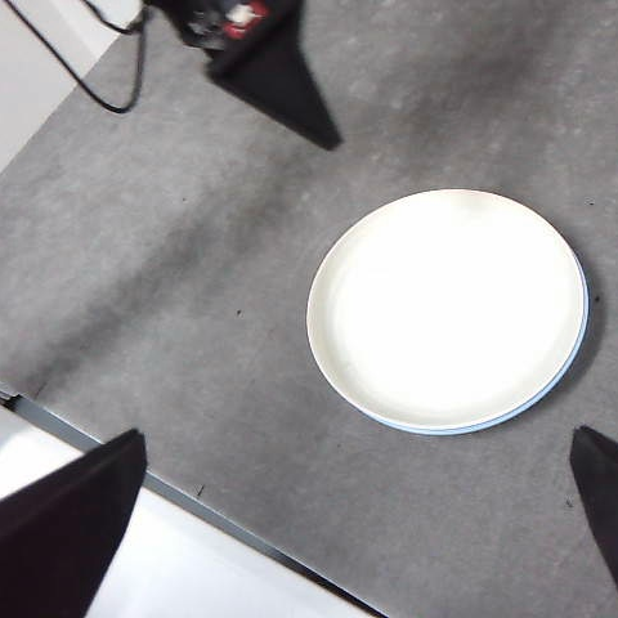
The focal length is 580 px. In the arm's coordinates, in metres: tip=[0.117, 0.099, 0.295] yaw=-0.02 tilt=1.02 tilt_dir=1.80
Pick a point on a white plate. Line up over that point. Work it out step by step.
White plate: pixel (447, 309)
Where the gripper would land: (533, 616)
Error right in the image ≈ -0.027 m
Error up in the image ≈ 0.209 m
Image right, in the arm's axes = (cos(yaw), sin(yaw)) = (cos(-0.02), sin(-0.02)) = (1.000, -0.020)
Image up, in the arm's axes = (-sin(yaw), cos(yaw)) = (0.020, 1.000)
Move = error right * image right + error up * image up = -0.027 * (1.000, -0.020) + 0.209 * (0.020, 1.000) = (-0.023, 0.210) m
New position = tip + move = (0.117, 0.099) + (-0.023, 0.210) = (0.094, 0.309) m
Distance to move = sqrt((-0.023)^2 + 0.210^2) = 0.211 m
Lined up before moving (within 0.02 m)? 0.211 >= 0.02, so no
